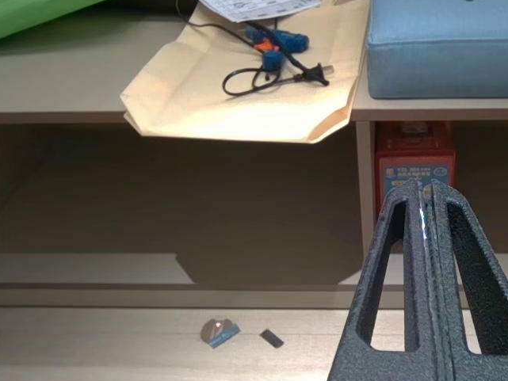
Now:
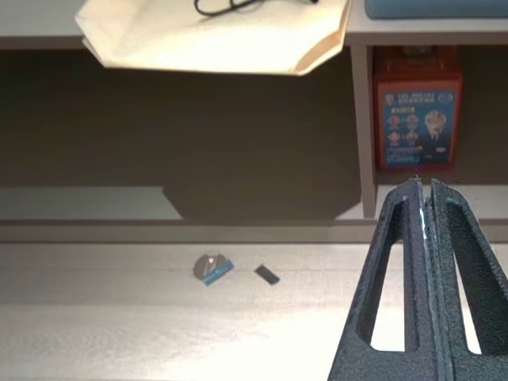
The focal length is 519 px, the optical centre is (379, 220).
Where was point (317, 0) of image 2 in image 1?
[327, 83]
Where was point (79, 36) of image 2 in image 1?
[121, 111]
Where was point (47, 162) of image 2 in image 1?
[70, 231]
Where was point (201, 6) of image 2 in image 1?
[228, 88]
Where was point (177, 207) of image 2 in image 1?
[188, 273]
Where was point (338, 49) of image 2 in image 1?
[345, 122]
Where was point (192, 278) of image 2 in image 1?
[199, 341]
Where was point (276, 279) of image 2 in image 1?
[280, 342]
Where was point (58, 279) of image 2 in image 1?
[69, 341]
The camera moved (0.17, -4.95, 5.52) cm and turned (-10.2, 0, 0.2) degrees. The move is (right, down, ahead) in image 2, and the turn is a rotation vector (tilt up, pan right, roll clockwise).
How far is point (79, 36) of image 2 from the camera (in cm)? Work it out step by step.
Match in image 1: (121, 111)
Lens distortion: small
With the camera's turn undone = (121, 111) rotated by (10.2, 0, -0.2) degrees = (106, 11)
Parallax in x = 106 - 79 = 27 px
Pixels from centre = 106 - 379 = -273 px
Depth = (focal length · move right - pixels from centre · move ahead) / parallax = (519 · 0.17 - (-273) · 5.52) / 27 = (88.23 - (-1506.96)) / 27 = 1595.19 / 27 = 59.1 cm
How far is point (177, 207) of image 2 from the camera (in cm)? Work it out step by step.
Match in image 1: (188, 273)
Lens distortion: small
With the camera's turn undone = (188, 273) rotated by (10.2, 0, -0.2) degrees = (188, 181)
Parallax in y = 181 - 207 = -26 px
Pixels from centre = 181 - 220 = -39 px
Depth = (focal length · move down - pixels from centre · move ahead) / parallax = (519 · (-4.95) - (-39) · 5.52) / (-26) = (-2569.05 - (-215.28)) / (-26) = -2353.77 / (-26) = 90.5 cm
